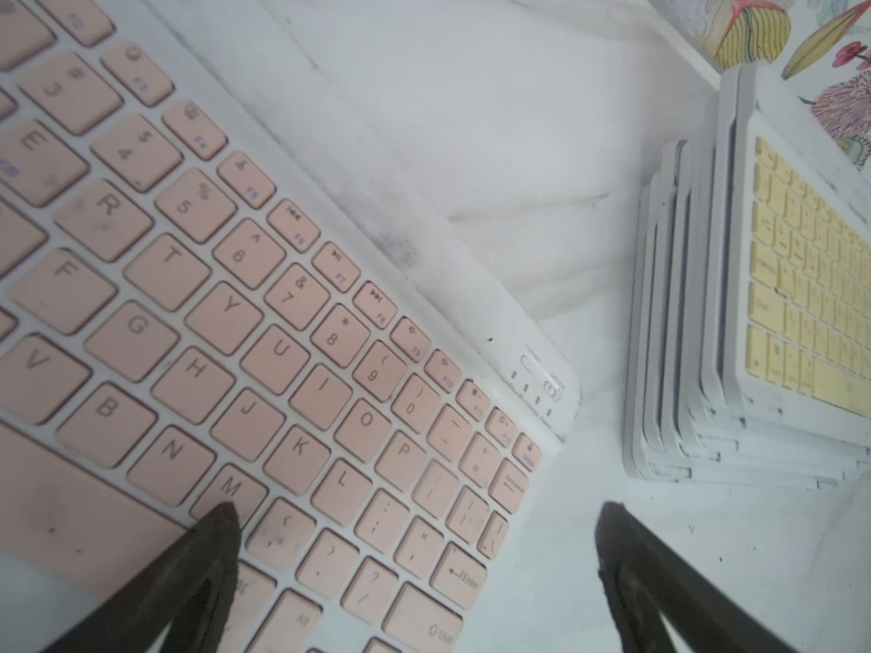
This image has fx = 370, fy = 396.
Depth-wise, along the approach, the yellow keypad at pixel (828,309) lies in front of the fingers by 4.2 inches.
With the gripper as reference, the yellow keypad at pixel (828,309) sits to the right.
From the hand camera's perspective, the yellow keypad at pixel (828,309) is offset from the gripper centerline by 0.3 inches up.
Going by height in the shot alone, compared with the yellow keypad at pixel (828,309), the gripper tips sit lower.
